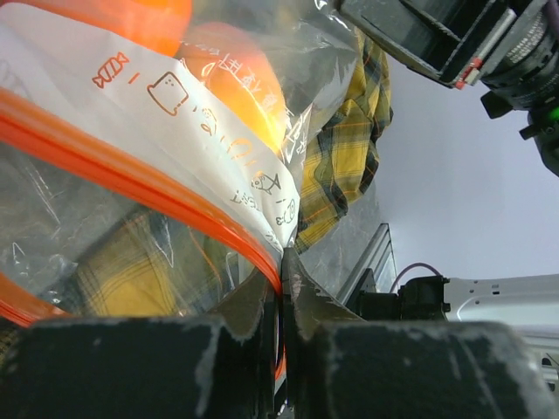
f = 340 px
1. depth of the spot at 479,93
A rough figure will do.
around 66 centimeters
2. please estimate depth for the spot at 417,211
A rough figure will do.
around 79 centimeters
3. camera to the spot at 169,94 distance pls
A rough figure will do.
around 11 centimeters
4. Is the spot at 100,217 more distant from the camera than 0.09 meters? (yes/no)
yes
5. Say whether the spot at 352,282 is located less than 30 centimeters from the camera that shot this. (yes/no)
no
